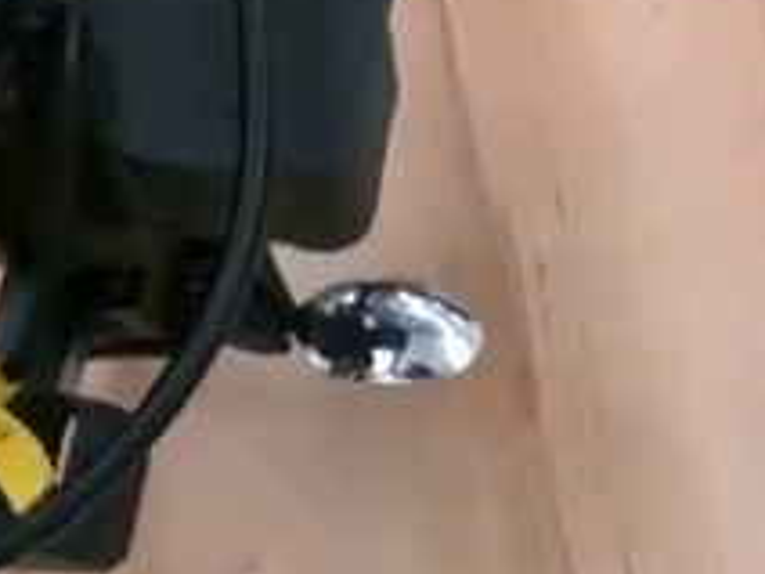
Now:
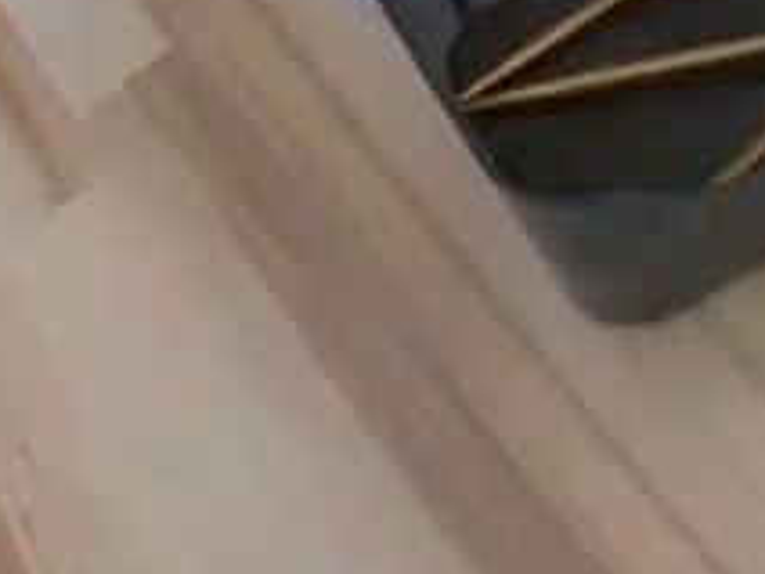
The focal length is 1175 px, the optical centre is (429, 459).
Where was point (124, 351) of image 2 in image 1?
[693, 130]
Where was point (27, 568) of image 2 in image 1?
[528, 313]
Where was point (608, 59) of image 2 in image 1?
out of view
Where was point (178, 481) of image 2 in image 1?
[714, 279]
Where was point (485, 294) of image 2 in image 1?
out of view
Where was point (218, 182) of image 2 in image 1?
out of view
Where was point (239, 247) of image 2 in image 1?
out of view
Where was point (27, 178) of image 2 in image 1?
out of view
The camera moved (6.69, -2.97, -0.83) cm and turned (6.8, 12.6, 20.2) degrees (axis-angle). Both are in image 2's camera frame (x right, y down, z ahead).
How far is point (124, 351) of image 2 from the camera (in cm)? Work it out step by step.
Same point in image 1: (693, 130)
Lens distortion: small
Without the rotation = (693, 130) rotated by (-6.8, -12.6, -20.2) degrees = (332, 254)
Shift in x = 332 - 124 = 208 px
Pixels from centre = 332 - 429 = -97 px
Depth = (focal length * move right - pixels from centre * move ahead) / shift = (1175 * 6.69 - (-97) * (-0.83)) / 208 = (7860.75 - 80.51) / 208 = 7780.24 / 208 = 37.4 cm
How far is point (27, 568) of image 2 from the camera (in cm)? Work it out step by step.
Same point in image 1: (528, 313)
Lens distortion: small
Without the rotation = (528, 313) rotated by (-6.8, -12.6, -20.2) degrees = (241, 470)
Shift in x = 241 - 27 = 214 px
Pixels from centre = 241 - 429 = -188 px
Depth = (focal length * move right - pixels from centre * move ahead) / shift = (1175 * 6.69 - (-188) * (-0.83)) / 214 = (7860.75 - 156.04) / 214 = 7704.71 / 214 = 36.0 cm
